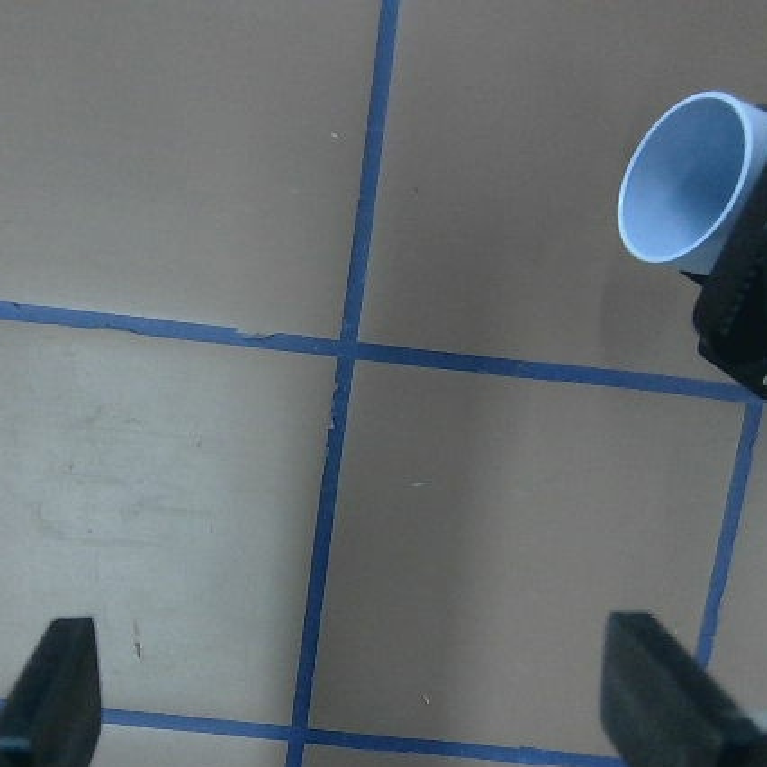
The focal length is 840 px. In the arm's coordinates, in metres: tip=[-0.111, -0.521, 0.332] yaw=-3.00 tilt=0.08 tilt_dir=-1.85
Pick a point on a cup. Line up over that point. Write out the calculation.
Cup: at (695, 166)
Going straight down, the gripper lands at: (302, 423)
Gap right in the picture ≈ 0.182 m
Gap up in the picture ≈ 0.126 m
Picture right, in the arm's axes = (cos(yaw), sin(yaw)) = (cos(-3.00), sin(-3.00)) = (-0.990, -0.141)
Picture up, in the arm's axes = (-sin(yaw), cos(yaw)) = (0.141, -0.990)
Move = gap right × picture right + gap up × picture up = 0.182 × (-0.990, -0.141) + 0.126 × (0.141, -0.990) = (-0.162, -0.150) m
Goal = tip + move = (-0.111, -0.521) + (-0.162, -0.150) = (-0.273, -0.671) m
Length of the move = √((-0.162)² + (-0.150)²) = 0.221 m
Lined up before moving (within 0.02 m)? 0.221 ≥ 0.02, so no
